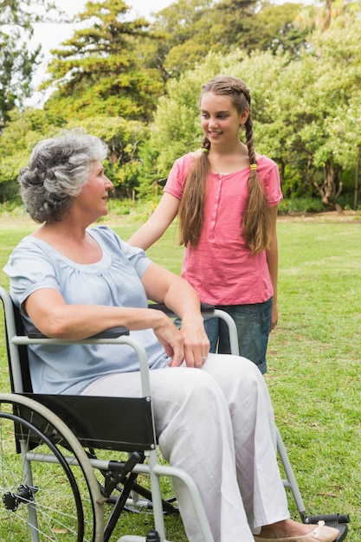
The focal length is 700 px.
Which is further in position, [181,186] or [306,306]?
[306,306]

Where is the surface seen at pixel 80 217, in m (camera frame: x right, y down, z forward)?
(-0.31, -0.16, 2.14)

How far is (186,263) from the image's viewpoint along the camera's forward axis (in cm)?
277

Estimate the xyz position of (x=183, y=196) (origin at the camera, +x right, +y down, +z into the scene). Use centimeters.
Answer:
(1, -29, 269)

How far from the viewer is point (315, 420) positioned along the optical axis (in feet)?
11.3

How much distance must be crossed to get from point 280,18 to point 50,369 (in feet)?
107

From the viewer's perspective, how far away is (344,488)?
8.70 feet

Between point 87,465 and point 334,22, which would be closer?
point 87,465

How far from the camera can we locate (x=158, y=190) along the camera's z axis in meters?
22.0

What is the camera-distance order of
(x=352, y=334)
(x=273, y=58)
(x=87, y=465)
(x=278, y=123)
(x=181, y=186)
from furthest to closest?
(x=273, y=58) > (x=278, y=123) > (x=352, y=334) > (x=181, y=186) > (x=87, y=465)

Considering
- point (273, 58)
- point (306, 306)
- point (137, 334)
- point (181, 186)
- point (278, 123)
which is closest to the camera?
point (137, 334)

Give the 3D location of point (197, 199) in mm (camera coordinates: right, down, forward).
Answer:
(66, -271, 2645)

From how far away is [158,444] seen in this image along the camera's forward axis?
1852mm

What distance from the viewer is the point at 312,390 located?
3.96 metres

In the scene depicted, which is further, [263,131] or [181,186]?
[263,131]

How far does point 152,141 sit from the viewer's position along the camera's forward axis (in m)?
21.6

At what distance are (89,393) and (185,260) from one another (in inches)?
37.1

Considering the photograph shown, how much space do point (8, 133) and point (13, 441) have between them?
23002 mm

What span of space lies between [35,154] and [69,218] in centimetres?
22

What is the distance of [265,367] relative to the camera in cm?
284

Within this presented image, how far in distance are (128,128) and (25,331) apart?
2177 centimetres

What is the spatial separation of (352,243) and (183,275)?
391 inches

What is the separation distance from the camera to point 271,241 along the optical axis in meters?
2.74
